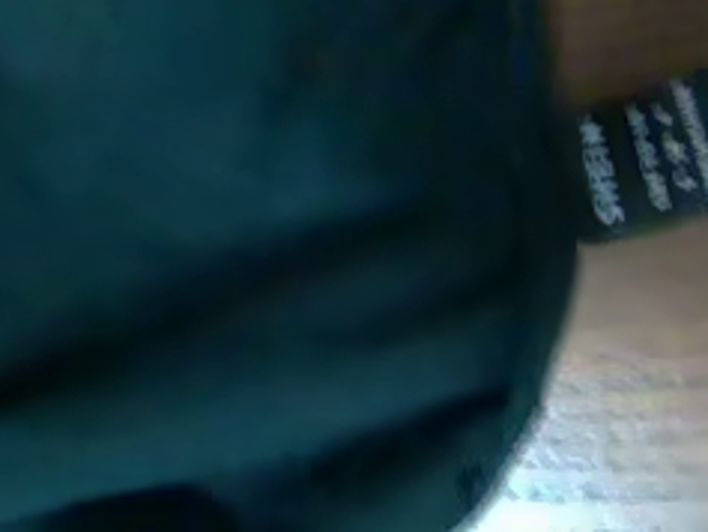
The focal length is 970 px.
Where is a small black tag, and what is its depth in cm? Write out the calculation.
Pixel: (658, 156)
Opposite edges: (633, 92), (667, 222)
Span in pixels = sqrt((667 - 633)^2 + (222 - 92)^2) = 134 px
Physical span ≈ 2.0 cm
Depth = focal length * physical span / span in pixels = 970 * 2.0 / 134 = 14.5 cm
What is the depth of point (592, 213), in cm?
15.1
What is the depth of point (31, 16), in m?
0.165
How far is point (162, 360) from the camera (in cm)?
17.4
